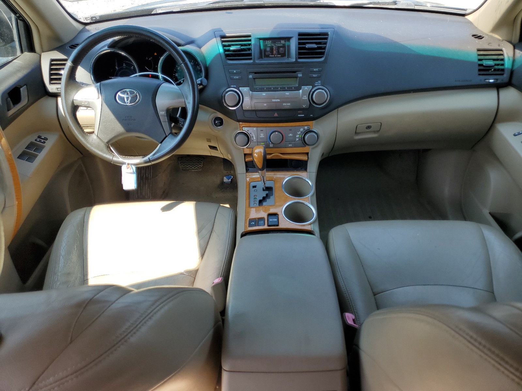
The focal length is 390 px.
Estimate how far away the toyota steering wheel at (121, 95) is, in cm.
111.0
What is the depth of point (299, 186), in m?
1.128
